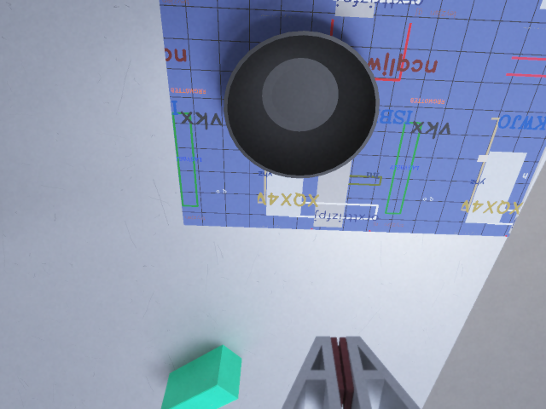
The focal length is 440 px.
**How far is the block located at (205, 382) from the point at (441, 207), in inches? Digits only.**
14.0

**Please determine how far apart the bowl located at (301, 104) and the point at (253, 353) are. Give it in inches. Digits only.**
14.1

**What's the camera's distance to the block located at (205, 382), in inches? Digits only.**
21.7

**Guess how far the point at (281, 21) is from the lens. Give it in inches. Digits only.**
13.8

**From the camera, how far is the point at (396, 284), in inches? Digits only.**
20.2

**So how far is the point at (281, 21) from the point at (420, 203), in inches? Digits only.**
8.9

**which is nearer, the point at (253, 353) or the bowl located at (301, 104)**
bowl located at (301, 104)

